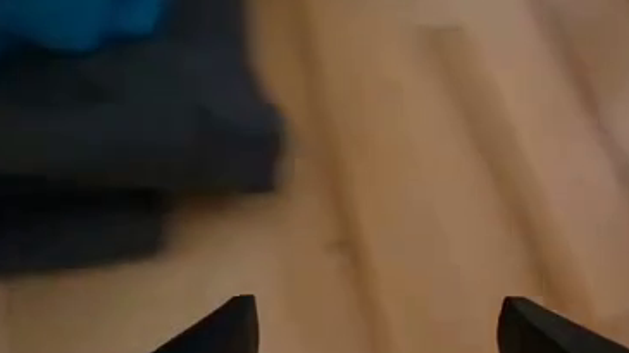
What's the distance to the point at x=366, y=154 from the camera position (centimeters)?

about 26.0 centimeters

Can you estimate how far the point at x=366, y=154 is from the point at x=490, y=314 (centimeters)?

about 9.0 centimeters

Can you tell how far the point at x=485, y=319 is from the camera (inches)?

about 8.7 inches

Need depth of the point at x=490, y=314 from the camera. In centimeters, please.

about 22.3 centimeters

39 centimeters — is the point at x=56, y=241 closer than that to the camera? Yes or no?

yes

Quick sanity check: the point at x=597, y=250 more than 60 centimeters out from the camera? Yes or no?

no

